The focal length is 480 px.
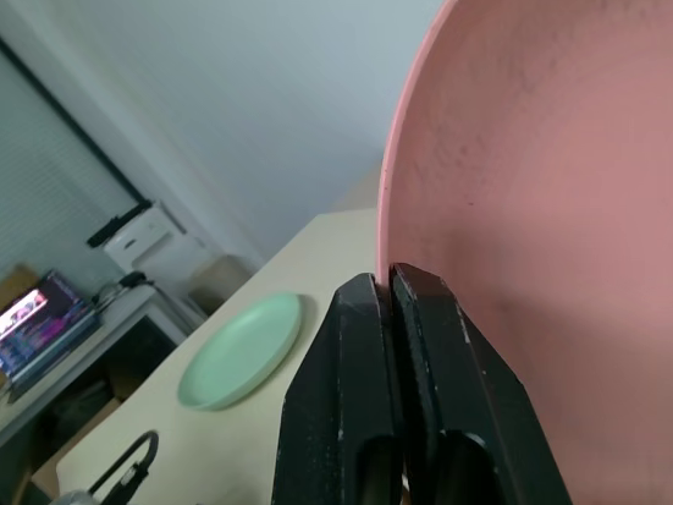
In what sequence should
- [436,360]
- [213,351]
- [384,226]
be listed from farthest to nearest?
[213,351] → [384,226] → [436,360]

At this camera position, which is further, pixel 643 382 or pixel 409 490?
pixel 643 382

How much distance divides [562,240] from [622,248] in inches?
0.62

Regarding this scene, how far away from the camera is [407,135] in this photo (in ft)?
0.338

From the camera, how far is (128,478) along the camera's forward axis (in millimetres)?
266

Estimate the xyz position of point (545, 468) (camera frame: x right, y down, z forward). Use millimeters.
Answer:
(25, 26, 58)

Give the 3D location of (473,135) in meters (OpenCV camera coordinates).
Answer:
(0.033, -0.028, 0.115)

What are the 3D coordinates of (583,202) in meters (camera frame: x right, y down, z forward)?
(0.062, -0.013, 0.120)

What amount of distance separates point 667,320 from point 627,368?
1.6cm

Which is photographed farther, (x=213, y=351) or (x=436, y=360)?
(x=213, y=351)

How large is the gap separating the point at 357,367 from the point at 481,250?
61 mm

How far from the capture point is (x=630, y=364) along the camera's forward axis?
0.379ft

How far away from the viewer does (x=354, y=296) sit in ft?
0.263

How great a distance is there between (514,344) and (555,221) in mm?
32

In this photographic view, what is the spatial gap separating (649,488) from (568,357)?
0.034 m

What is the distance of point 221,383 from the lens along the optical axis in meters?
0.615

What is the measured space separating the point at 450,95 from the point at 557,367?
68mm

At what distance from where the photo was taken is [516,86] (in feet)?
0.389

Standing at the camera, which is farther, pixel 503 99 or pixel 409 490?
pixel 503 99

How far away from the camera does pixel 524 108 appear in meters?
0.120

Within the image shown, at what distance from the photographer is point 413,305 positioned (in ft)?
0.249

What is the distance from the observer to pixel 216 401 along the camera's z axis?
0.551 metres

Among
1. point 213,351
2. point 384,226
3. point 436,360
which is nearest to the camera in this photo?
point 436,360
